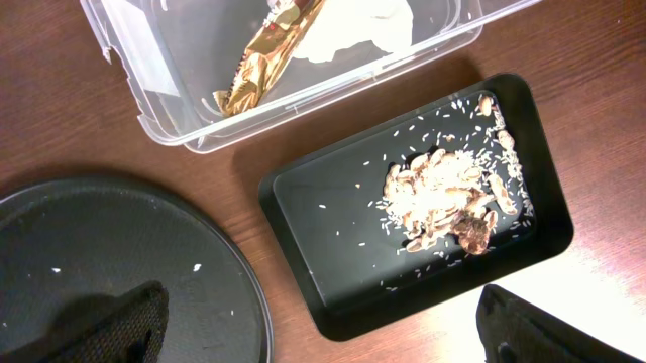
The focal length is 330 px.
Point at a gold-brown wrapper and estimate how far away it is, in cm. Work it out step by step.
Location: (273, 45)
Endpoints: (250, 41), (286, 66)
Apparent span = √((286 − 250)² + (66 − 41)²) = 44 px
Physical span ≈ 3.8 cm
Depth = focal length × physical span / apparent span = 330 × 3.8 / 44 = 28.5 cm
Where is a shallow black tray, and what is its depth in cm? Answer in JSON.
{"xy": [348, 271], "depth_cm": 35.5}
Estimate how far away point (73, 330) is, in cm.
6.4
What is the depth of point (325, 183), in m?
0.343
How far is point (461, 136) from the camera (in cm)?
33.8
